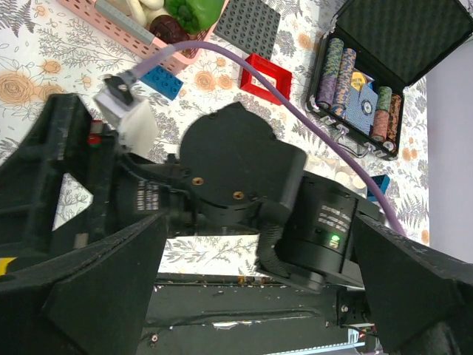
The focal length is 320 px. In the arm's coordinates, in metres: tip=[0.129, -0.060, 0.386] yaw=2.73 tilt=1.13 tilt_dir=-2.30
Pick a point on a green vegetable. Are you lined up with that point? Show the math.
Green vegetable: pixel (195, 20)
Going straight down, the gripper lands at: (118, 227)
Gap right in the picture ≈ 0.066 m
Gap up in the picture ≈ 0.305 m
Picture right, in the arm's axes = (cos(yaw), sin(yaw)) = (cos(2.73), sin(2.73)) = (-0.916, 0.400)
Picture up, in the arm's axes = (-sin(yaw), cos(yaw)) = (-0.400, -0.916)
Move = gap right · picture right + gap up · picture up = 0.066 · (-0.916, 0.400) + 0.305 · (-0.400, -0.916) = (-0.182, -0.253) m
Goal = tip + move = (0.129, -0.060) + (-0.182, -0.253) = (-0.053, -0.313) m
Length of the move = √((-0.182)² + (-0.253)²) = 0.312 m
Lined up (within 0.02 m)? 0.312 ≥ 0.02, so no
